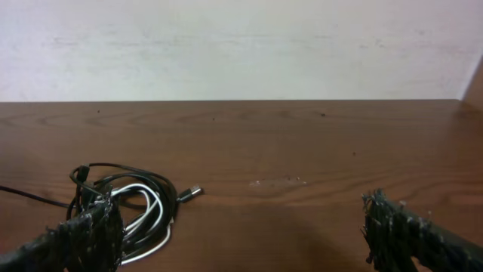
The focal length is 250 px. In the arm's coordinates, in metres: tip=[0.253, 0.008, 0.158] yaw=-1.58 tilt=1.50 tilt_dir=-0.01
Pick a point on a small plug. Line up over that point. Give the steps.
Small plug: pixel (193, 192)
Going straight down, the gripper lands: below the picture
Gap right in the picture ≈ -0.067 m
Gap up in the picture ≈ 0.184 m
Picture right, in the arm's axes = (cos(yaw), sin(yaw)) = (cos(-1.58), sin(-1.58)) = (-0.009, -1.000)
Picture up, in the arm's axes = (-sin(yaw), cos(yaw)) = (1.000, -0.009)
Move = gap right · picture right + gap up · picture up = -0.067 · (-0.009, -1.000) + 0.184 · (1.000, -0.009) = (0.185, 0.065) m
Goal = tip + move = (0.253, 0.008) + (0.185, 0.065) = (0.438, 0.073) m
Length of the move = √(0.185² + 0.065²) = 0.196 m
Lined up before moving (within 0.02 m)? 0.196 ≥ 0.02, so no
